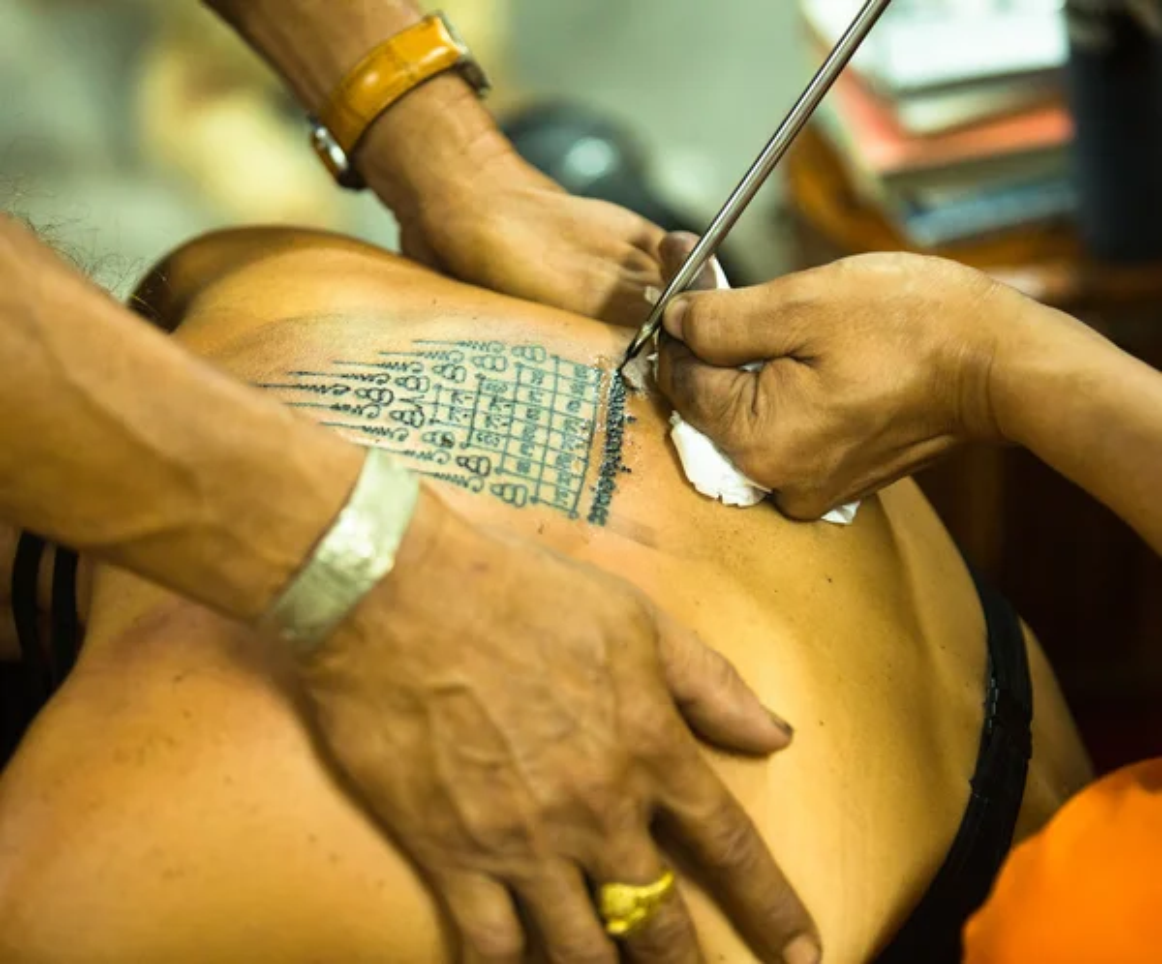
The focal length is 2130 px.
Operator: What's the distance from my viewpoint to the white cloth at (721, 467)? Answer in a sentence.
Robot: It's roughly 28.4in from the lens.
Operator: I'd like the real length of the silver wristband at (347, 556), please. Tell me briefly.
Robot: Around 2.4in long.
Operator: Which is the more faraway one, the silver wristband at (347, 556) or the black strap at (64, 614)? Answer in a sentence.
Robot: That's the black strap.
